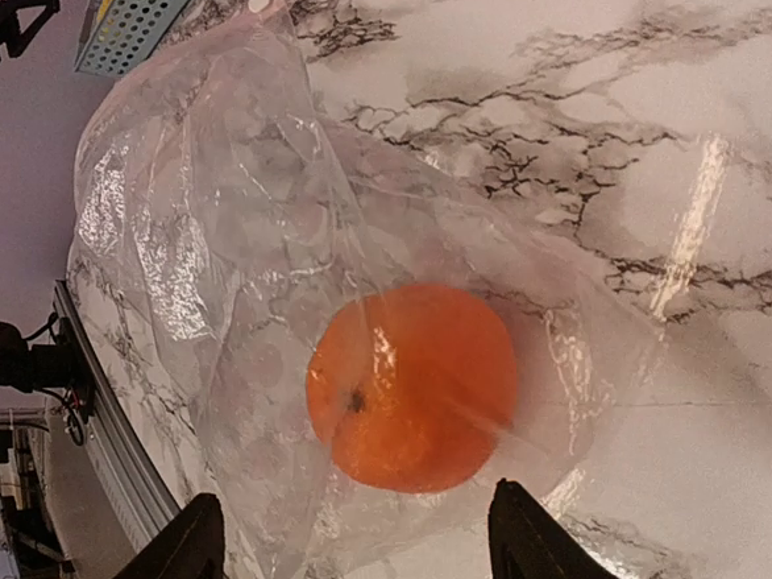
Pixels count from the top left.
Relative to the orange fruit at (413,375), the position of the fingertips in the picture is lower.
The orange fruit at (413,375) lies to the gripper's right.
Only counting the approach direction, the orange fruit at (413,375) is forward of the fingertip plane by 0.045 m.
